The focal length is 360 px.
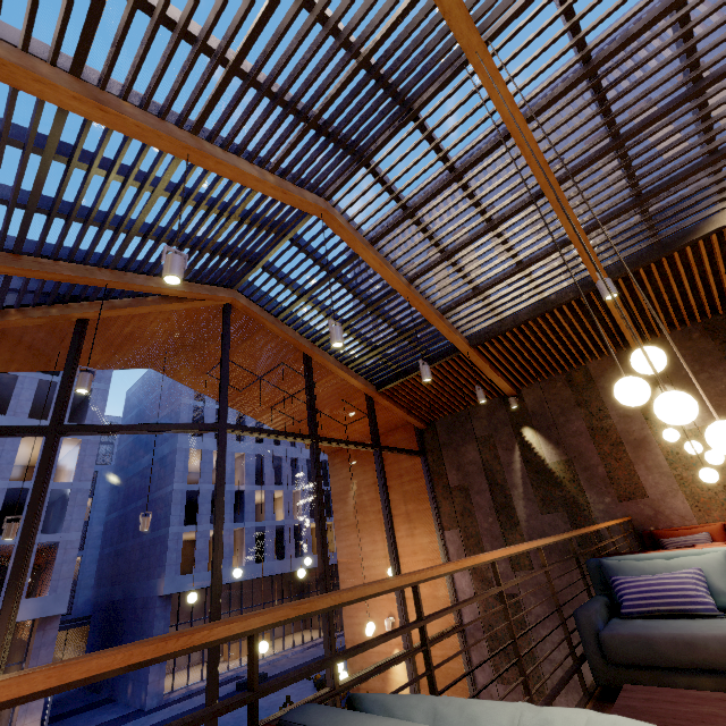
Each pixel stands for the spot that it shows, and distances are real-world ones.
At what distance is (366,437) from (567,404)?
232 inches

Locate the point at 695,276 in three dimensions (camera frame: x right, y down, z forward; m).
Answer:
(5.60, -1.46, 6.11)

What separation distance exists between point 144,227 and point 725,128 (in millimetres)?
7768

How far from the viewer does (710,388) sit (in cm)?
654

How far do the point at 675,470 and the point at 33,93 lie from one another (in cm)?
1001

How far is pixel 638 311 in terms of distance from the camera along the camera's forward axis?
23.0 ft

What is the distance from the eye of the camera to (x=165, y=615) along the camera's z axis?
80.9 ft

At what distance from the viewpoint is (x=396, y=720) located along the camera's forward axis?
0.98m

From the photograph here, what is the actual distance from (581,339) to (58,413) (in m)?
9.45

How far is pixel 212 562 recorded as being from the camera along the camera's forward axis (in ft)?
16.7

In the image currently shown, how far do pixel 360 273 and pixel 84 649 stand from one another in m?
60.6

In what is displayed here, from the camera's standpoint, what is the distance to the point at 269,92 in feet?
12.8

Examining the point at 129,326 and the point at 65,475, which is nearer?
the point at 129,326

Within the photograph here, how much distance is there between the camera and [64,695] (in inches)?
1111

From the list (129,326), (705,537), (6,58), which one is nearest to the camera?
(6,58)

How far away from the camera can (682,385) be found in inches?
268

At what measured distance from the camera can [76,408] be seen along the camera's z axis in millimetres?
28344

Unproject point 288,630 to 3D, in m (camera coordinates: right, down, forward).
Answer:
(-7.61, 27.37, 37.19)

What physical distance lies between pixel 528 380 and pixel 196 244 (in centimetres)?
762

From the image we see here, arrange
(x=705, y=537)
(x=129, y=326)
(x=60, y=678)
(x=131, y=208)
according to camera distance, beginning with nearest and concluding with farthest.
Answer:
1. (x=60, y=678)
2. (x=131, y=208)
3. (x=705, y=537)
4. (x=129, y=326)

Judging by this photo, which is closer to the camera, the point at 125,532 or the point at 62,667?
the point at 62,667

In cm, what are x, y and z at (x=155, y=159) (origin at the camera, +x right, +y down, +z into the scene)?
(-236, -232, 414)
